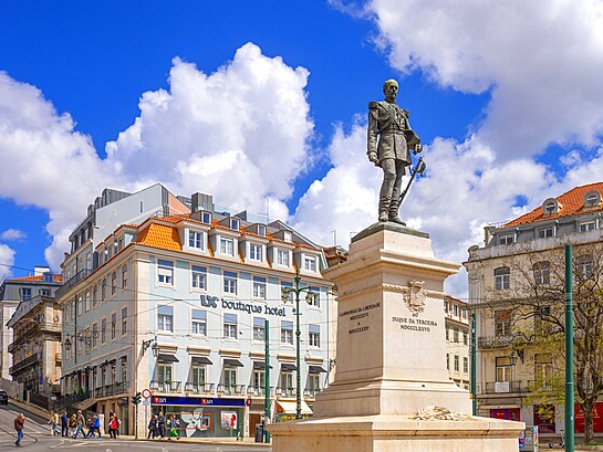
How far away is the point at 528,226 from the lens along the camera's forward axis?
54759 mm

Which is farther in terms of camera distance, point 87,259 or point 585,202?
point 87,259

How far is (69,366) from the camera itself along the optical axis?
2615 inches

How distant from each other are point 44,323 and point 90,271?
14.8 meters

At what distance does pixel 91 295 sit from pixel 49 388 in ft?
50.6

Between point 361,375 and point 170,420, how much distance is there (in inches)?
1562

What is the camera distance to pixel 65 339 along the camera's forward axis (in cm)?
6720

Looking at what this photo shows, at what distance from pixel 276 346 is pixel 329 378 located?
4907 mm

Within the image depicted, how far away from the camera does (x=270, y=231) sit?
6166cm

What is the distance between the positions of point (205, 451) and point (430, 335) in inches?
761

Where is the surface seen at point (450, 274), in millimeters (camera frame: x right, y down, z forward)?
(2404, 785, 12760)

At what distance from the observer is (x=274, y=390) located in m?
55.5

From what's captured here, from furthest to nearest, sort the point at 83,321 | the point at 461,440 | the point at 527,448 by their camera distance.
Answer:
the point at 83,321 → the point at 527,448 → the point at 461,440

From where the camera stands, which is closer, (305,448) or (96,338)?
(305,448)

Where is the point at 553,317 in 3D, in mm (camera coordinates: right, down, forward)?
(11861, 4314, 36902)

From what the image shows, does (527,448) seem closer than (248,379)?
Yes

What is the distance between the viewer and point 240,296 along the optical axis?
5599 centimetres

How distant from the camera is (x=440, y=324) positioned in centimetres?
1221

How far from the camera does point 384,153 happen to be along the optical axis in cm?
1340

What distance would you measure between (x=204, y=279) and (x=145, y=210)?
45.1 ft

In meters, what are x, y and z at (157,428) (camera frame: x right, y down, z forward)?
(-8.06, 11.40, 45.20)

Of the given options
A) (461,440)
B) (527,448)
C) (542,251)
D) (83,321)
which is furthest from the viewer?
(83,321)

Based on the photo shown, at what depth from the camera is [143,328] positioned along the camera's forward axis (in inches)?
2002
